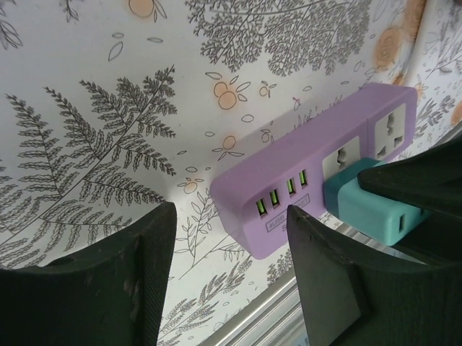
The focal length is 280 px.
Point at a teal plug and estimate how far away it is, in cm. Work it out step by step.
Position in the image: (361, 209)
Edges: (341, 171), (402, 237)
Apparent size = sqrt((402 - 341)**2 + (237 - 171)**2) = 90 px
Real size ~ 5.0 cm
Distance from the camera = focal length * real size / apparent size = 280 * 5.0 / 90 = 15.6 cm
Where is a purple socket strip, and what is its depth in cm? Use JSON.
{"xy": [302, 172], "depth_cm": 16.4}
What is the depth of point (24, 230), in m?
0.12
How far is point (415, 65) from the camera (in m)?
0.24
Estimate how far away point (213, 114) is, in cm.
15.2
